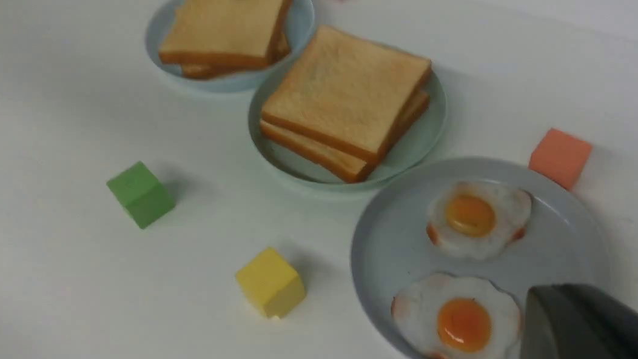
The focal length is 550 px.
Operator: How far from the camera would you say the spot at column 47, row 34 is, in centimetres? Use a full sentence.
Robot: Seen from the camera, the spot at column 47, row 34 lies at a depth of 67.8cm.
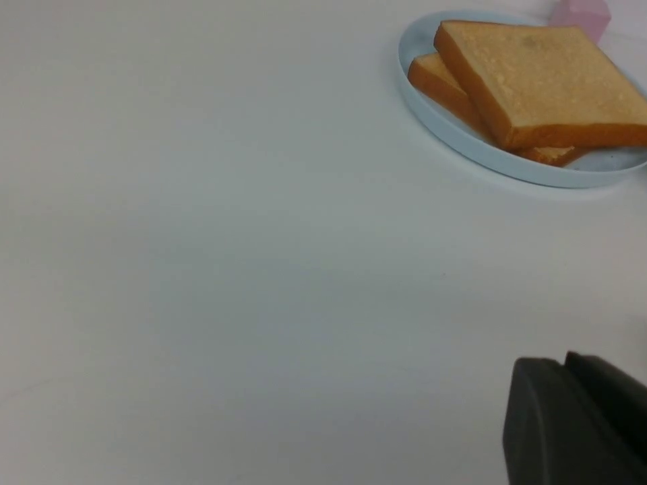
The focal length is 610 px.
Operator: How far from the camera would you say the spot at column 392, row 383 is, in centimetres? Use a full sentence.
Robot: Seen from the camera, the spot at column 392, row 383 lies at a depth of 24.7cm.
